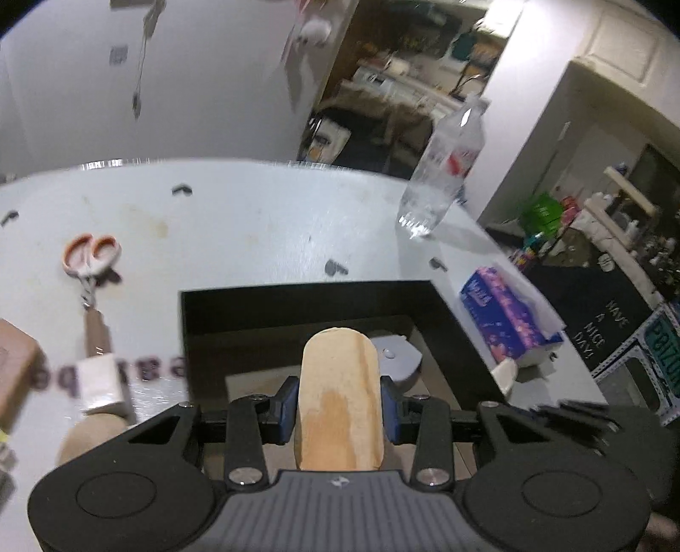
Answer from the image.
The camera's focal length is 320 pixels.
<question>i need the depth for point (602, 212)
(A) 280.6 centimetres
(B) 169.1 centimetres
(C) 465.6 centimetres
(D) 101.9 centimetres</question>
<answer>D</answer>
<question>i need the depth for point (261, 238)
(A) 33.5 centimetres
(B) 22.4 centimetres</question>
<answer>A</answer>
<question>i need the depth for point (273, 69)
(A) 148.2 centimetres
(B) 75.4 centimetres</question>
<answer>B</answer>
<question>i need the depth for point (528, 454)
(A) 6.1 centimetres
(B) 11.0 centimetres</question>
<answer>A</answer>
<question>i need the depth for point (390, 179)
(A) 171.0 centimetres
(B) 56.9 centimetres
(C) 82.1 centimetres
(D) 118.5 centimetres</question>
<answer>B</answer>
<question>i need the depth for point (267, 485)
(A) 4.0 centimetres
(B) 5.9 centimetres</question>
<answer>B</answer>
